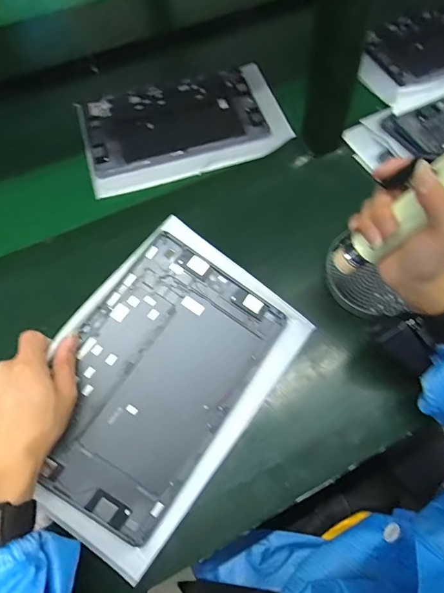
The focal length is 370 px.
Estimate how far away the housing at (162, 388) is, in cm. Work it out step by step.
Edge pixels: (218, 269), (66, 501)
Actual size ≈ 27.4 cm
Size in pixels = √((218 − 66)² + (501 − 269)²) = 277 px
Depth = focal length × actual size / size in pixels = 370 × 27.4 / 277 = 36.6 cm
